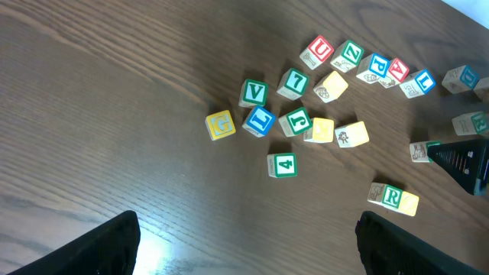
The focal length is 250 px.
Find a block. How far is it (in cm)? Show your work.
Position in the image: (319, 50)
Opposite edges: (306, 63), (327, 42)
Apparent size = √((327 − 306)² + (63 − 42)²) = 30 px
Actual size ≈ 4.1 cm
Depth = focal length × actual size / apparent size = 250 × 4.1 / 30 = 34.2 cm
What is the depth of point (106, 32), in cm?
31.8
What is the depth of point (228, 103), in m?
0.344
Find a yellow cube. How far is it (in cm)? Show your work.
Position in the image: (318, 134)
Opposite edges: (308, 130), (333, 130)
Apparent size = 333 − 308 = 25 px
Actual size ≈ 3.5 cm
Depth = focal length × actual size / apparent size = 250 × 3.5 / 25 = 35.0 cm
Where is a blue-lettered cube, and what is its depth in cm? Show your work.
Position in the image: (260, 119)
Opposite edges: (251, 133), (267, 110)
Apparent size = √((267 − 251)² + (133 − 110)²) = 28 px
Actual size ≈ 3.6 cm
Depth = focal length × actual size / apparent size = 250 × 3.6 / 28 = 32.1 cm
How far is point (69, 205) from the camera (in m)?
0.294
